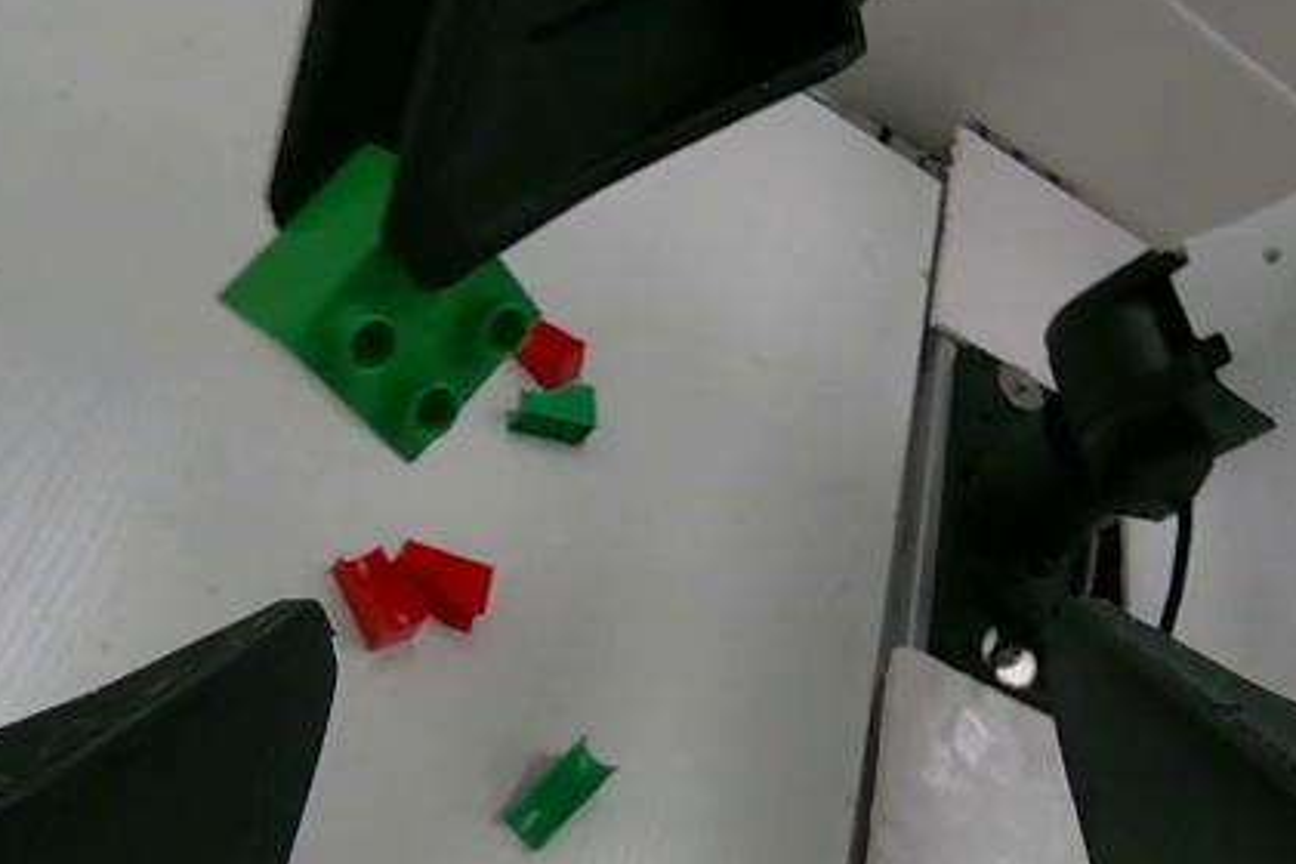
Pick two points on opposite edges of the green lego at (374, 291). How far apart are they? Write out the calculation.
Actual size ≈ 3.4 cm
Edges: (297, 218), (476, 387)
Size in pixels = √((476 - 297)² + (387 - 218)²) = 246 px
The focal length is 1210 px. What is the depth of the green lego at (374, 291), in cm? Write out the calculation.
Depth = focal length × actual size / size in pixels = 1210 × 3.4 / 246 = 16.7 cm
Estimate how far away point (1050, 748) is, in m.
0.517
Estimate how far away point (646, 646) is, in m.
0.445
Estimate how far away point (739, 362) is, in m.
0.549
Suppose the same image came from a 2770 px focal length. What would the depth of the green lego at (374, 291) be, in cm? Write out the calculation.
Depth = focal length × actual size / size in pixels = 2770 × 3.4 / 246 = 38.3 cm
